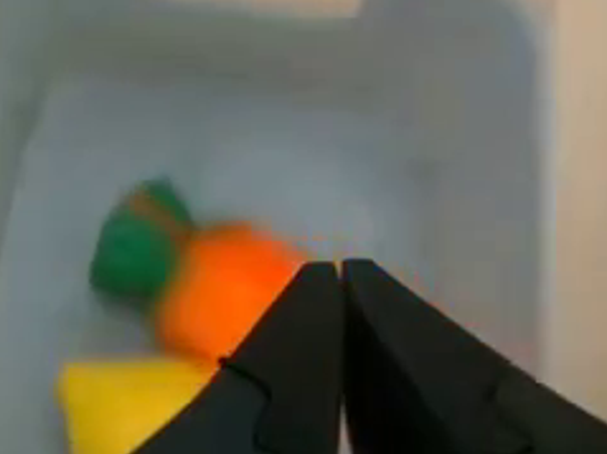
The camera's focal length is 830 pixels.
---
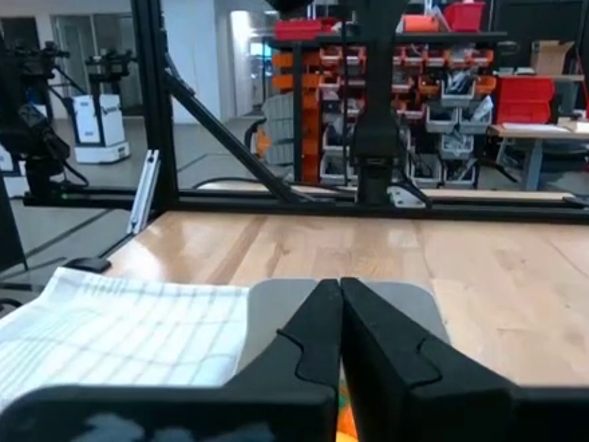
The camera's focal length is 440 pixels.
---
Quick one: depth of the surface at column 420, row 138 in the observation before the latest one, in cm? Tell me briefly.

Estimated at 25.8 centimeters.

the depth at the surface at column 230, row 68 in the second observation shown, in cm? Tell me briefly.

Maybe 461.7 centimeters.

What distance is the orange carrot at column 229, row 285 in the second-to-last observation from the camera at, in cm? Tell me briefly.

Looks like 20.5 centimeters.

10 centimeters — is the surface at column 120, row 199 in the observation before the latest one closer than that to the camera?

no

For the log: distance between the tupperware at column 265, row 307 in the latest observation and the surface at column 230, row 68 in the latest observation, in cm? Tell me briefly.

Close to 465.6 centimeters.

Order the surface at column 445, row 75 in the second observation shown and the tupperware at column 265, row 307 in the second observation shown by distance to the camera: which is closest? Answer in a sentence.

The tupperware at column 265, row 307 in the second observation shown is nearer the lens.

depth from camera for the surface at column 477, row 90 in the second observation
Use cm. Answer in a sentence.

It's roughly 198.2 centimeters from the lens.

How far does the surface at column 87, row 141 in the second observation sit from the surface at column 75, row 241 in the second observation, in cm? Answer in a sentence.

It's about 132.4 centimeters.

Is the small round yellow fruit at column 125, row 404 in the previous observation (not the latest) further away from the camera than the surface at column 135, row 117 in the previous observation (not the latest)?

no

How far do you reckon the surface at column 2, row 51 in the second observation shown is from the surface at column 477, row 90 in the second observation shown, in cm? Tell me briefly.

Close to 189.6 centimeters.

